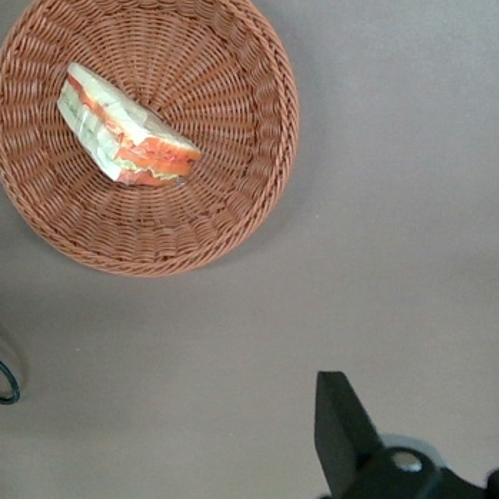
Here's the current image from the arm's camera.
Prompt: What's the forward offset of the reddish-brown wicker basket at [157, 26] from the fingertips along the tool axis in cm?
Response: ~40.2 centimeters

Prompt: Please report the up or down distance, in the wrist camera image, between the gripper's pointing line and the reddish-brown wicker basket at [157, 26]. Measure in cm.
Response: 15.7 centimeters up

